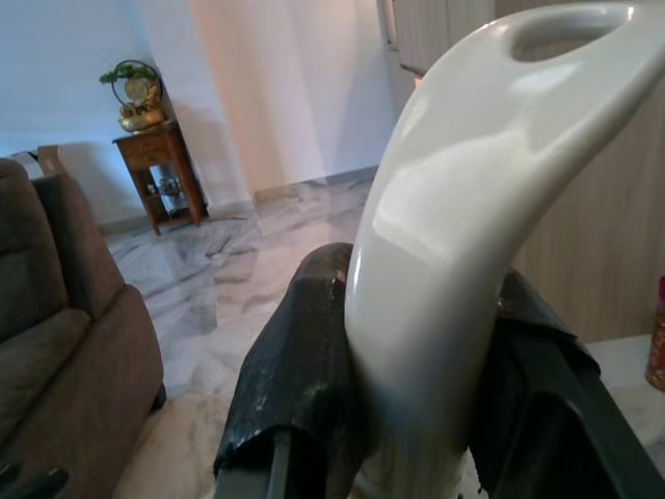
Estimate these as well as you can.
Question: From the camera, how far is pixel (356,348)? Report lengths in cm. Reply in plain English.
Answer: Around 6.0 cm.

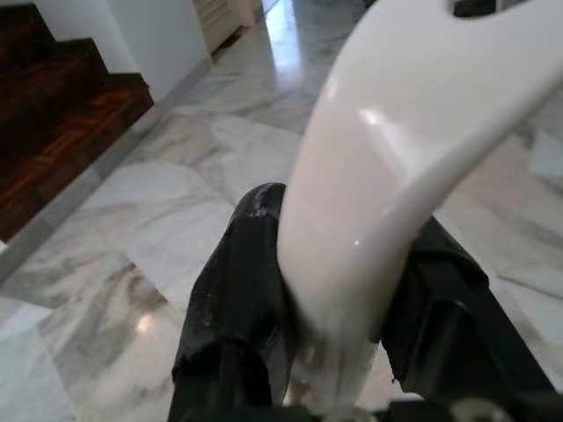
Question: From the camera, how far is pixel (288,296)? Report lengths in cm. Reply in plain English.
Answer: Around 6.4 cm.

